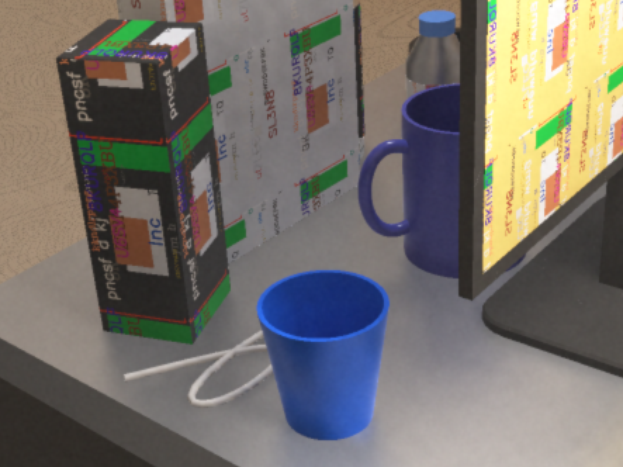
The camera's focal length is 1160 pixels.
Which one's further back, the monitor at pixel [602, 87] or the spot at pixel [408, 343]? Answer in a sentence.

The spot at pixel [408, 343] sits farther back.

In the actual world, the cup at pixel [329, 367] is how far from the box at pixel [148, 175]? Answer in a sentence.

It comes to 177 millimetres.

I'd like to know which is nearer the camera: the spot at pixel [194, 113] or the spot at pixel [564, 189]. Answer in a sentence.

The spot at pixel [564, 189] is in front.

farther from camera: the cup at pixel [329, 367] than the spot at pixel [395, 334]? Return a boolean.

false

